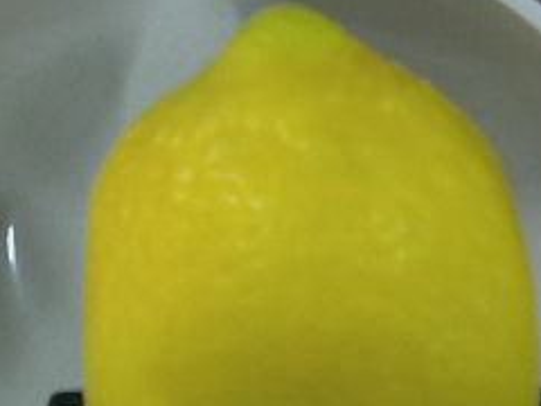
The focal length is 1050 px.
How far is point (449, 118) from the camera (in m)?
0.138
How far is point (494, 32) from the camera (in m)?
0.169
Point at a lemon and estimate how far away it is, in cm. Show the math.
Position in the image: (312, 359)
Edge pixels: (84, 305), (533, 305)
Size in the image = 533 − 84 = 449 px
Actual size ≈ 5.9 cm
Distance from the camera = focal length × actual size ÷ size in the image = 1050 × 5.9 ÷ 449 = 13.8 cm
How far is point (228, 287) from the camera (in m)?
0.128
